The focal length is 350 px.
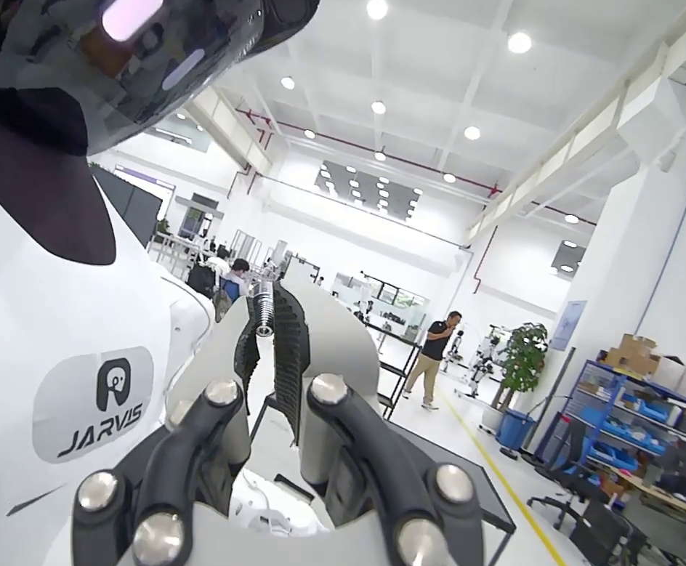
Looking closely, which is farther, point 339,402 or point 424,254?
point 424,254

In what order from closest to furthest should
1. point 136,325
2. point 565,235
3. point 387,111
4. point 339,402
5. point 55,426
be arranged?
point 339,402 < point 55,426 < point 136,325 < point 387,111 < point 565,235

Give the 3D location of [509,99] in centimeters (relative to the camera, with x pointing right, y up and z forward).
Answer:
(223.8, 252.0, 513.8)

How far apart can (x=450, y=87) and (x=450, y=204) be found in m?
2.835

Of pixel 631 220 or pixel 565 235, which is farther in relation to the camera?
pixel 565 235

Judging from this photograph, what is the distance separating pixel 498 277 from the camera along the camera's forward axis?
7.353 metres

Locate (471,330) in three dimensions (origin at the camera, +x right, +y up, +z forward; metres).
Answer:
(2.466, -0.946, 7.215)

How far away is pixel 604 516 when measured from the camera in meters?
3.167

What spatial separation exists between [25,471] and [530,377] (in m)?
6.057

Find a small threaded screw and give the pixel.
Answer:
(261, 314)

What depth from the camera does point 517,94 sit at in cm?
501.2

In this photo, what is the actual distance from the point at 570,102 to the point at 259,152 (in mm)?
5321

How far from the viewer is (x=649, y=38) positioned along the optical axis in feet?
12.342

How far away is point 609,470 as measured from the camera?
3.857 m

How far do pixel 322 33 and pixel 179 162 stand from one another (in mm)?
3573

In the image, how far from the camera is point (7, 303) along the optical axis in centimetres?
14.8

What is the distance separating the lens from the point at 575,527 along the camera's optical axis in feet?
10.740

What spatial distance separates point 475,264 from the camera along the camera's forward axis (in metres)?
7.484
